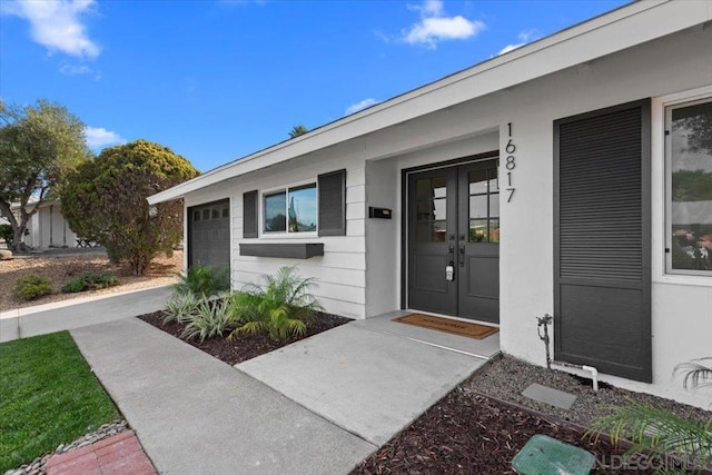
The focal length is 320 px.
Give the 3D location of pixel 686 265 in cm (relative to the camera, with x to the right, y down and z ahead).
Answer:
(230, 19, 224)

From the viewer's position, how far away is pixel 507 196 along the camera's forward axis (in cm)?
302

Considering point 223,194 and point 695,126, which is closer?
point 695,126

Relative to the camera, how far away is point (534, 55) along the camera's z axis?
91.7 inches

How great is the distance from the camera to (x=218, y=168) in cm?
627

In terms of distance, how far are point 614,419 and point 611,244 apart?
1.43 m

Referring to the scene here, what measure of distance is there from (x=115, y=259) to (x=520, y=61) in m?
11.5

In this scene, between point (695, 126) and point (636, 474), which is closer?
point (636, 474)

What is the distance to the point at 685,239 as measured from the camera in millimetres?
2240

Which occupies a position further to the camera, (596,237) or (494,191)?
(494,191)

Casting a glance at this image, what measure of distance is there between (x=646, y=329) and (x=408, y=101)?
267 cm

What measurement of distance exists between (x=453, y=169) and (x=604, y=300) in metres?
2.25

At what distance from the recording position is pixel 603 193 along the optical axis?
8.16ft

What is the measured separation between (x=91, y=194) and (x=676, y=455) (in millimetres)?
12129

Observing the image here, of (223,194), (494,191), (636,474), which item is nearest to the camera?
(636,474)

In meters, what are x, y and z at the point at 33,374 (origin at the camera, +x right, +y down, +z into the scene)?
(-3.12, 1.32, 3.11)

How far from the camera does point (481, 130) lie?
3.27 m

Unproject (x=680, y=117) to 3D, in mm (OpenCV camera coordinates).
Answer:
(2267, -840, 2250)

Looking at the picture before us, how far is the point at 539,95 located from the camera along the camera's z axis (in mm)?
2830

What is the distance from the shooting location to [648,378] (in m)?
2.32

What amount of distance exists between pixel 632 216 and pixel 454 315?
2315mm

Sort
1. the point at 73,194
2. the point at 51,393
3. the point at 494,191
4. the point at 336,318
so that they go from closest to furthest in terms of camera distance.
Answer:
the point at 51,393 → the point at 494,191 → the point at 336,318 → the point at 73,194

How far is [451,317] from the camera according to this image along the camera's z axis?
424 centimetres
